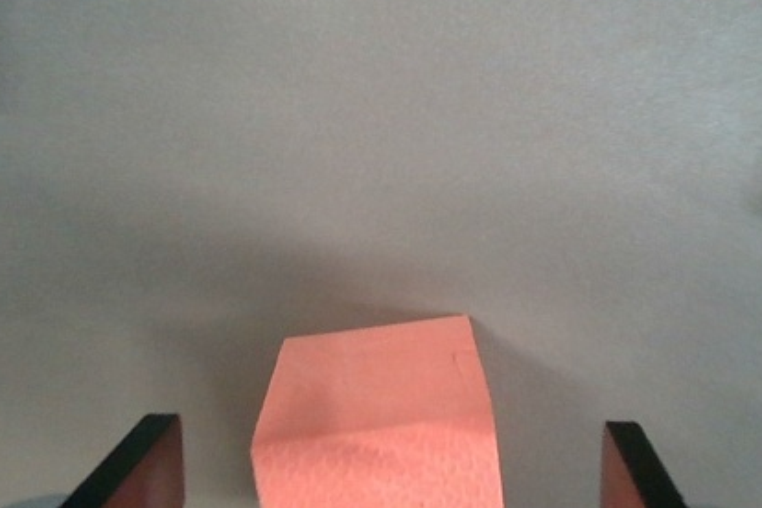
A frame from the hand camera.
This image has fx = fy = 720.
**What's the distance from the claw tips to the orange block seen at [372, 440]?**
0.6 centimetres

